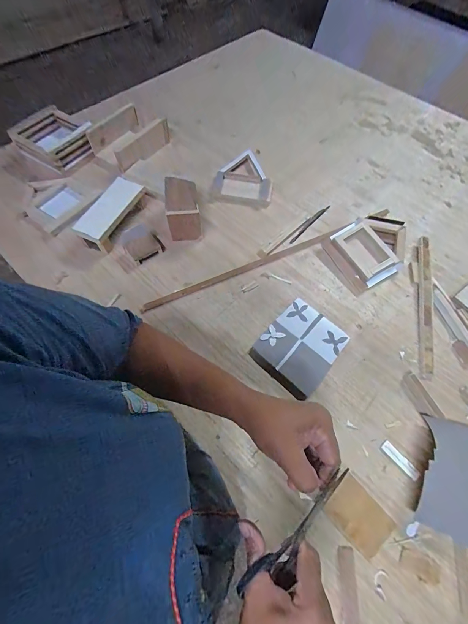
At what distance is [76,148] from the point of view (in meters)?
0.617

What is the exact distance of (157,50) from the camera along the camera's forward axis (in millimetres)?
749

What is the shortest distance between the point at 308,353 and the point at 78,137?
66.5cm

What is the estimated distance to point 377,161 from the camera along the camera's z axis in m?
0.758

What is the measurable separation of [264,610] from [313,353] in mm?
341

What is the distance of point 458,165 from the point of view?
763mm

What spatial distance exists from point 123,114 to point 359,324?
2.310 feet

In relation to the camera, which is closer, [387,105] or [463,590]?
[463,590]

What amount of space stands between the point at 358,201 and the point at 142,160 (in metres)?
0.539

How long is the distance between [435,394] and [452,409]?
1.30 inches

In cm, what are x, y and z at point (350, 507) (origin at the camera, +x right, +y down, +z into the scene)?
(17.2, 29.0, 41.6)

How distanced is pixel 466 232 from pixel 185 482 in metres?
0.791

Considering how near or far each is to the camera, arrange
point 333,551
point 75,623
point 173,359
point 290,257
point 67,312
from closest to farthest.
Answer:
point 75,623, point 67,312, point 173,359, point 333,551, point 290,257

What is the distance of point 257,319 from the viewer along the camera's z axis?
532 mm

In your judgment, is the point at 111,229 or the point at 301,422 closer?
the point at 301,422

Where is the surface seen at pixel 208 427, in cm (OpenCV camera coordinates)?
(-4.2, 18.7, 45.4)

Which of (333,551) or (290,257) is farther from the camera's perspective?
(290,257)

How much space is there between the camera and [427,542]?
1.291ft

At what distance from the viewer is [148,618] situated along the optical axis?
199mm

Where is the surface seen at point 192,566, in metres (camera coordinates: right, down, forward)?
(-0.035, 0.216, 0.238)

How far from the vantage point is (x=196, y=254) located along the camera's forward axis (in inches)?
23.72

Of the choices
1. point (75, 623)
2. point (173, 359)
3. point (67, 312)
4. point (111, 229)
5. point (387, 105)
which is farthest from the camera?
point (387, 105)

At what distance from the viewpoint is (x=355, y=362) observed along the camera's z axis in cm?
51.0
